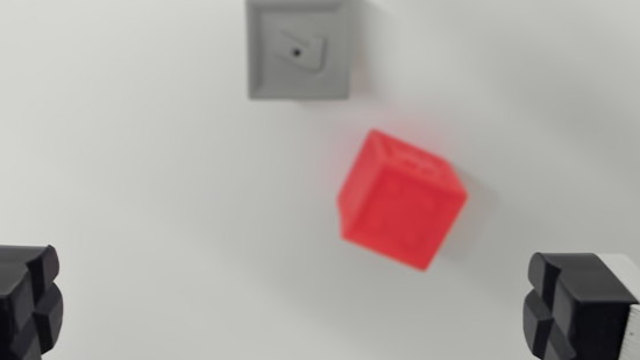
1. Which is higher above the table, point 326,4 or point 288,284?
point 326,4
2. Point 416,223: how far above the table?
5.4 cm
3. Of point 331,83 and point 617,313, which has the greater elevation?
point 617,313
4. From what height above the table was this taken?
35.7 cm
